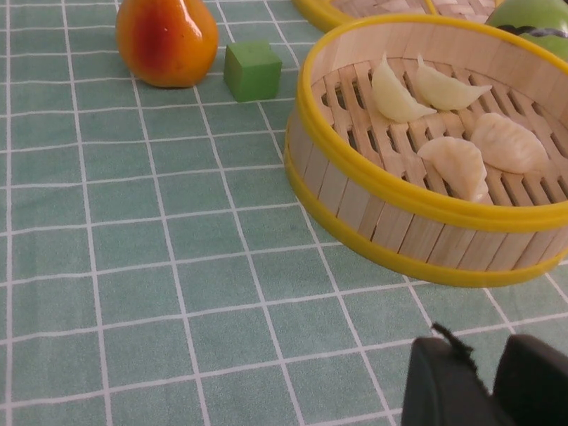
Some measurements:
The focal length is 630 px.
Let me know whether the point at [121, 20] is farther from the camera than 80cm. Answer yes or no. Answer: No.
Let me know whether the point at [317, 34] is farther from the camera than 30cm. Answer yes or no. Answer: Yes.
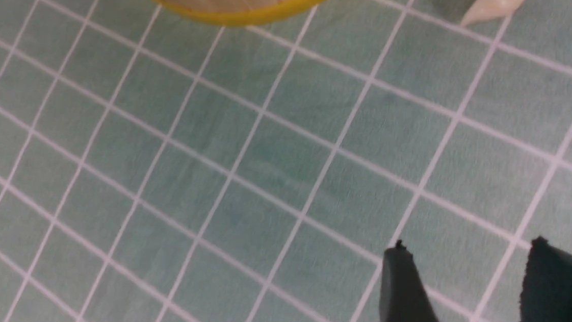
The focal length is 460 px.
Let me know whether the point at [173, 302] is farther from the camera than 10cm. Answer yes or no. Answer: Yes.
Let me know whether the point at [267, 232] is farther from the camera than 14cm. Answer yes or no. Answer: Yes.
